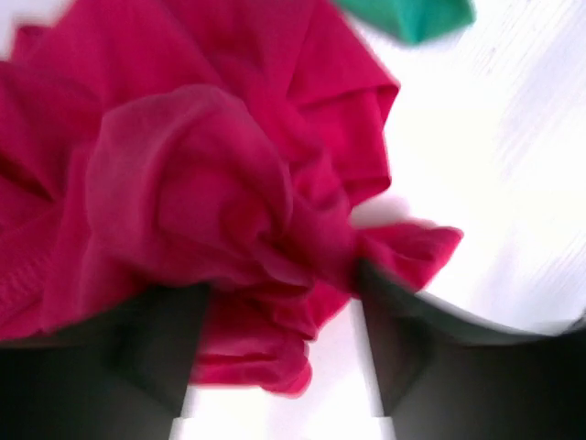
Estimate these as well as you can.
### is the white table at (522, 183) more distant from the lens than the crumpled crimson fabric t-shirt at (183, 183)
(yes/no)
Yes.

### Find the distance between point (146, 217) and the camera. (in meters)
Roughly 0.102 m.

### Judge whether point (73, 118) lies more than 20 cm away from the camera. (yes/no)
No.

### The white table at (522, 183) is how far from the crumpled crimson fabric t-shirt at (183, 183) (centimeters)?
Around 18.5 cm, point to point.

